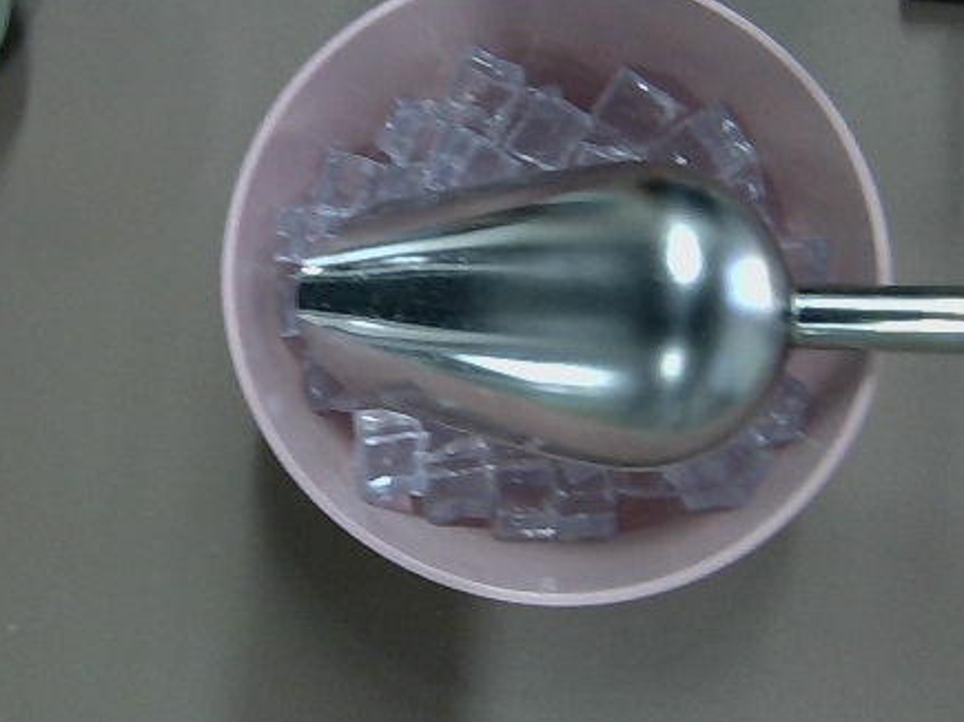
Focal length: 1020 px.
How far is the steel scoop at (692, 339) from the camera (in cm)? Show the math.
Real span: about 8.2 cm
Endpoints: (658, 166), (713, 442)
Span in the image = sqrt((713 - 658)^2 + (442 - 166)^2) = 281 px
Depth = focal length * real span / span in the image = 1020 * 8.2 / 281 = 29.8 cm
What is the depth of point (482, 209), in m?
0.320
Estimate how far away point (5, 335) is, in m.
0.432
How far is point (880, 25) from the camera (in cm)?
40.9
